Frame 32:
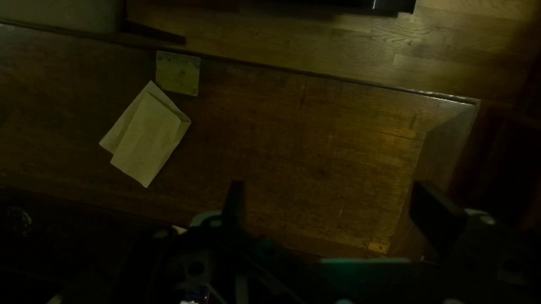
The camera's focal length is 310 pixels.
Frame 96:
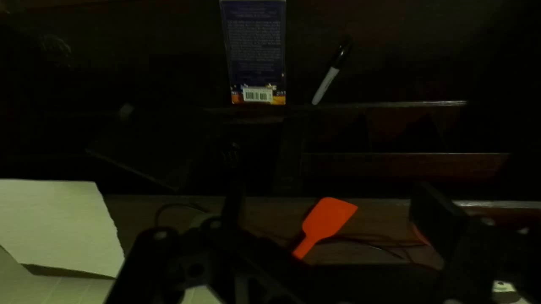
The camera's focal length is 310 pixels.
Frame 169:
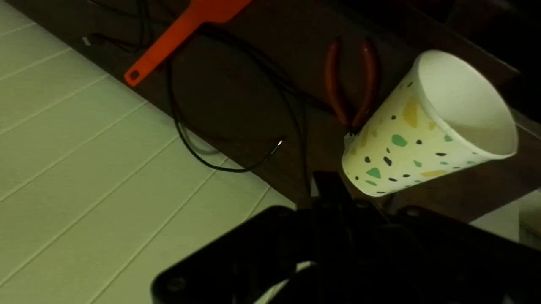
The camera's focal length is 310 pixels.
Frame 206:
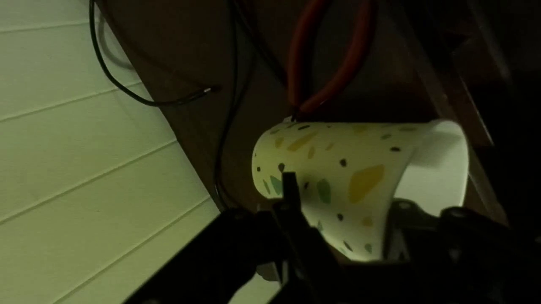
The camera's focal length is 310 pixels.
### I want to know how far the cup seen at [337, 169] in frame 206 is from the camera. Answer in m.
It's about 0.146 m away.

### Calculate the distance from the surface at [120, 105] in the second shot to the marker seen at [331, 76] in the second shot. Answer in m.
0.466 m or so.

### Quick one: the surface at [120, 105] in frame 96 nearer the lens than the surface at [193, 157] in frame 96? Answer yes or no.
no

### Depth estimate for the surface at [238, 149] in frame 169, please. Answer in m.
Looks like 0.456 m.

